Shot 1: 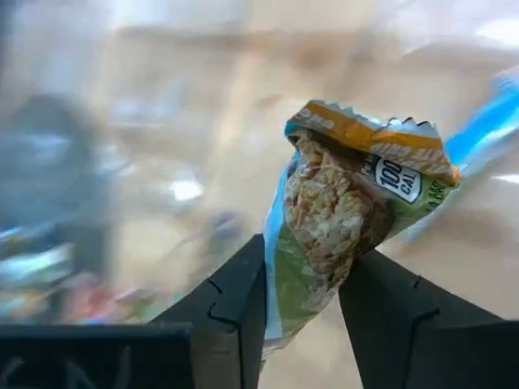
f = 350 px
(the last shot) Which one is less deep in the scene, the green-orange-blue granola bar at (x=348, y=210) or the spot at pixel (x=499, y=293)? The green-orange-blue granola bar at (x=348, y=210)
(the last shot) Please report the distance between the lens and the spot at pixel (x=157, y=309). 32.4 centimeters
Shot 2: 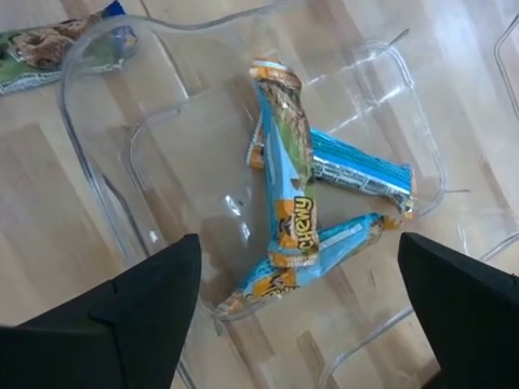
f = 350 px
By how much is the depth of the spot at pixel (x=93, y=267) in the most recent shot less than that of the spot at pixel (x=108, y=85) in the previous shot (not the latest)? 17.7 centimeters
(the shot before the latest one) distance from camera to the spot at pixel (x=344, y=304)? 9.4 centimeters
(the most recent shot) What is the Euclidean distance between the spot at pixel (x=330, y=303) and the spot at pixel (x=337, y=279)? 1.9 centimeters
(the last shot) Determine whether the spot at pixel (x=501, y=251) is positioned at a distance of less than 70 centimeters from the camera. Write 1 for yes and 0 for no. 1
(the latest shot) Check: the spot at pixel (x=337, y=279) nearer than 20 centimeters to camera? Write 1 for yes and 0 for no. 0
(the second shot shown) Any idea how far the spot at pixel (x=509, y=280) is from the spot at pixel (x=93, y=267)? 21.0 centimeters
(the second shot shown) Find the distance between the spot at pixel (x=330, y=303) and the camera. 25.7 centimeters
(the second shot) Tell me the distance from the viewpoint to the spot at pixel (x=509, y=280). 7.1 centimeters
